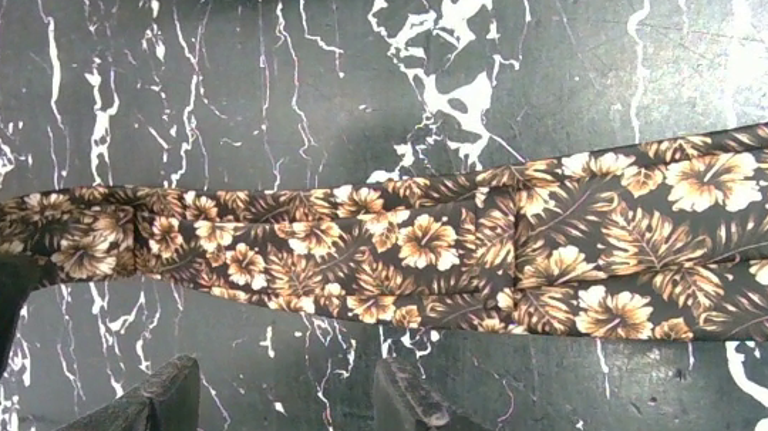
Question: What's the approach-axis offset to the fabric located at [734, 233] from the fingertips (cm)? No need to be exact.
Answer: The fabric located at [734, 233]: 6 cm.

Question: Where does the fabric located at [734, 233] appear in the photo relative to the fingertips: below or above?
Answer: In the photo, the fabric located at [734, 233] is above the fingertips.

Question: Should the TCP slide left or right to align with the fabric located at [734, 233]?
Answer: Right, as far as I can tell.

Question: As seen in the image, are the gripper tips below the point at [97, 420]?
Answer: No.

